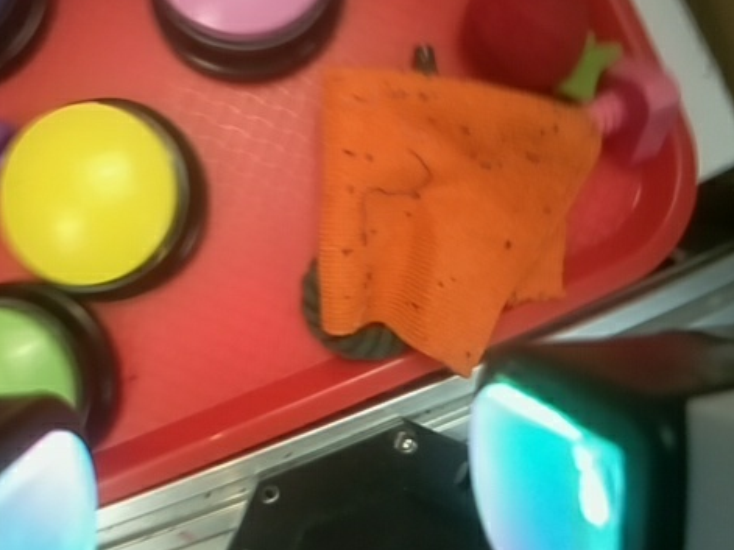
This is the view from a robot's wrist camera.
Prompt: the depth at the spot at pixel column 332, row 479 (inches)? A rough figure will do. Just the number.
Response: 9

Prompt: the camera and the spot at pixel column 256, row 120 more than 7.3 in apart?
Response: yes

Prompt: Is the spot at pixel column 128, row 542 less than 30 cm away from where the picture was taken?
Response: yes

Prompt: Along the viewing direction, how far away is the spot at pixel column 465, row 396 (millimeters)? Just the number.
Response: 249

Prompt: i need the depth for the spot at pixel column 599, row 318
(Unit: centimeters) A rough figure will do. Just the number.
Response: 26

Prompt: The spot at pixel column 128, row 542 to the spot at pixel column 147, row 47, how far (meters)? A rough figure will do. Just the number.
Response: 0.24

